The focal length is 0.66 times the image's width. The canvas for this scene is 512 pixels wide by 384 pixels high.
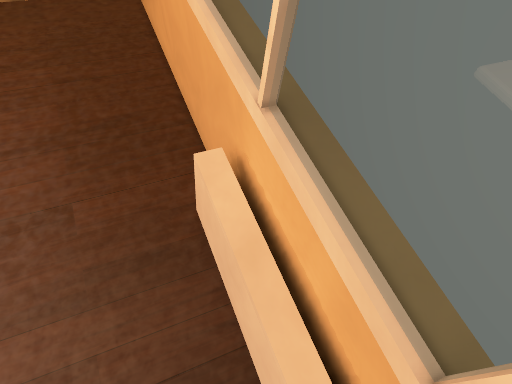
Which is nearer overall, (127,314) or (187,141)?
(127,314)

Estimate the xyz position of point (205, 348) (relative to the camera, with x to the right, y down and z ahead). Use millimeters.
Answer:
(-178, 553, 1205)

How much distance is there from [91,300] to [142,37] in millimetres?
1663

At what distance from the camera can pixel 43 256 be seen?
1319 mm

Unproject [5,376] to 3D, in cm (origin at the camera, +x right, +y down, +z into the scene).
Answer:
(-80.1, 59.0, 109.1)

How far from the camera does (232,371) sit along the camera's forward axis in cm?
117.5

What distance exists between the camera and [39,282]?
1.26m

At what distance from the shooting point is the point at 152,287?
1302 millimetres

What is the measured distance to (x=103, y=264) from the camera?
1.33 meters

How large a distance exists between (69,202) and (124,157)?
31.8 centimetres

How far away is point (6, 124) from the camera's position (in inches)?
65.18

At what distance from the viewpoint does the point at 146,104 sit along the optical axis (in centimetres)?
184.2

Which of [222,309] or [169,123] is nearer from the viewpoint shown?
[222,309]

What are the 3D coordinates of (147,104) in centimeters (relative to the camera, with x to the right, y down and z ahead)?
(-58.6, -47.3, 184.3)

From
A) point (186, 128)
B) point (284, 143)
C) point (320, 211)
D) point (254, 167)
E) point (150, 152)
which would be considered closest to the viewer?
point (320, 211)

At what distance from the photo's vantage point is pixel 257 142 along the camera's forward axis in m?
1.01

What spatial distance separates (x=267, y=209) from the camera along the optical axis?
108.6cm

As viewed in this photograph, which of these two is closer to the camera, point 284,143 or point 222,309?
point 284,143

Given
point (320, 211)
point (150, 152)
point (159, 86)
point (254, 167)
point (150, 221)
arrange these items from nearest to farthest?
point (320, 211) < point (254, 167) < point (150, 221) < point (150, 152) < point (159, 86)

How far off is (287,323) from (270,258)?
179 millimetres

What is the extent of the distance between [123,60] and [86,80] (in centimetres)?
25.9

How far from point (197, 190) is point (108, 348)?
62.2cm

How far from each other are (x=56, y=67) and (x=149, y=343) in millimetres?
1616
